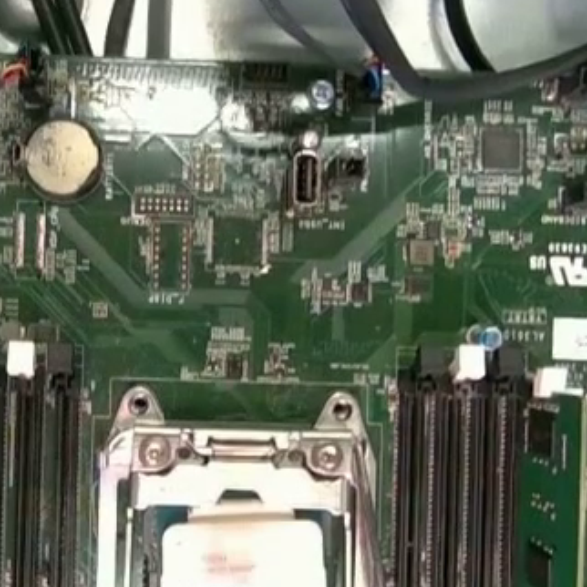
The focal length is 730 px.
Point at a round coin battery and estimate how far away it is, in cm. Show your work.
Pixel: (61, 157)
Opposite edges: (61, 119), (61, 203)
Apparent size = 203 − 119 = 84 px
True size ≈ 2.2 cm
Distance = focal length × true size / apparent size = 730 × 2.2 / 84 = 19.1 cm
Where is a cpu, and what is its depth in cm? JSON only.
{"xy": [252, 545], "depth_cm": 19.0}
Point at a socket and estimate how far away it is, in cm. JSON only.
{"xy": [141, 460], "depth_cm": 19.3}
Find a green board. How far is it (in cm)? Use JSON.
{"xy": [376, 283], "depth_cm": 20.2}
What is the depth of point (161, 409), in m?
0.199
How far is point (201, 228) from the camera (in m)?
0.200
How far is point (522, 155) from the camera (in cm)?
20.4
